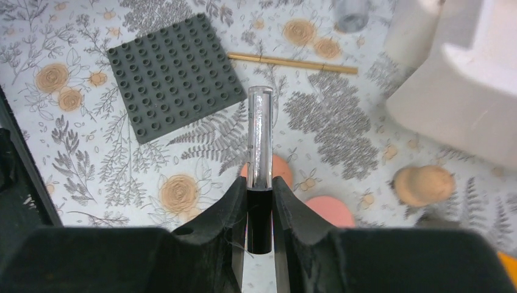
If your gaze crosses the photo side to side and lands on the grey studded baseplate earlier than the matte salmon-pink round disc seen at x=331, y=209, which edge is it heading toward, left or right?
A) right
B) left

A

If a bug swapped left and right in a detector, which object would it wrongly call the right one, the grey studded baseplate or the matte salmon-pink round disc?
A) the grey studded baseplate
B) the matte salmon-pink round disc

A

